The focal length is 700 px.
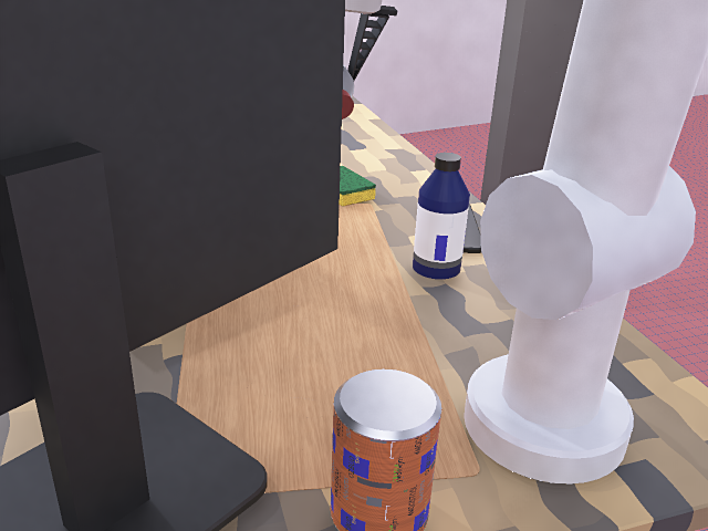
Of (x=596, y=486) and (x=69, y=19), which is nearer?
(x=69, y=19)

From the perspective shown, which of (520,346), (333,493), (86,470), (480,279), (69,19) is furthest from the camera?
(480,279)

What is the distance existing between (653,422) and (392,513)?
0.293 meters

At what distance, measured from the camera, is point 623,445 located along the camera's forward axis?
1.854 ft

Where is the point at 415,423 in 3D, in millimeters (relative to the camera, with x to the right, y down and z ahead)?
(40, 103, 456)

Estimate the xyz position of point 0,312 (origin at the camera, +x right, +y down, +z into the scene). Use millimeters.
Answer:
(-205, 27, 406)

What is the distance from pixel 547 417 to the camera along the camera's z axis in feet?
1.860

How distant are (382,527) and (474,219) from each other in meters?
0.590

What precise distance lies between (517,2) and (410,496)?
1523mm

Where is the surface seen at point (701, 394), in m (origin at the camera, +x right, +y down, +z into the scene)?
(0.336, 0.124, 0.674)

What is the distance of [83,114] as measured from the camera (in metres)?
0.405

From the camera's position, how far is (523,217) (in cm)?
50.1

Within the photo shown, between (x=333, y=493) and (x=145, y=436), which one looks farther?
(x=145, y=436)

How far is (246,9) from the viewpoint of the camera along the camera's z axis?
0.471 m

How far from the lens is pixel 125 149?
17.10 inches

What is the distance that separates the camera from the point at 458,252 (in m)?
0.848

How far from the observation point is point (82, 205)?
0.394 m

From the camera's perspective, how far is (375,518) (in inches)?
18.90

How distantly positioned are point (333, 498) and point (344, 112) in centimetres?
41.3

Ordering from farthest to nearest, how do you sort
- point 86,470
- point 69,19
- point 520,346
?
point 520,346 > point 86,470 > point 69,19

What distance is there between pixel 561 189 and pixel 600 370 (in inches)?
6.54

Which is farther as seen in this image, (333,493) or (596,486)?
(596,486)

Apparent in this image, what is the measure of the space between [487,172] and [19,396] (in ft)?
5.471
